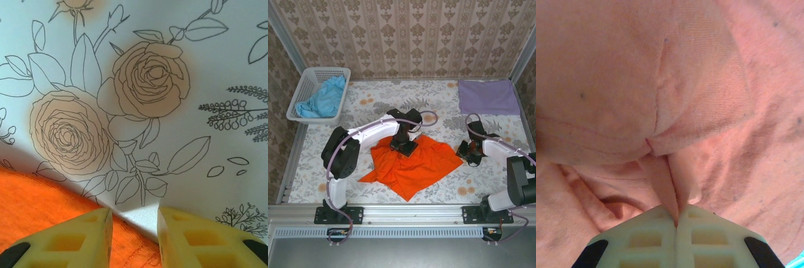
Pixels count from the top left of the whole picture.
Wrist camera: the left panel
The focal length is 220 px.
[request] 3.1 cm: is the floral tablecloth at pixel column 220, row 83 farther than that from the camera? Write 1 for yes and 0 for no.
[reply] 1
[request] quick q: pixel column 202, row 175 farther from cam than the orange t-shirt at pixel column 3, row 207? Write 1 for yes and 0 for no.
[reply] 0
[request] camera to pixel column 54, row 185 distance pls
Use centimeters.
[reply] about 10 cm
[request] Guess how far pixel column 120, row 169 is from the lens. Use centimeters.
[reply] about 9 cm
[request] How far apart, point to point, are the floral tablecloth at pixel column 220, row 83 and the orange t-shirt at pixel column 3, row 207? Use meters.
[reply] about 0.12 m
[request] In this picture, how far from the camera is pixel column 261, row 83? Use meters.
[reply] about 0.07 m
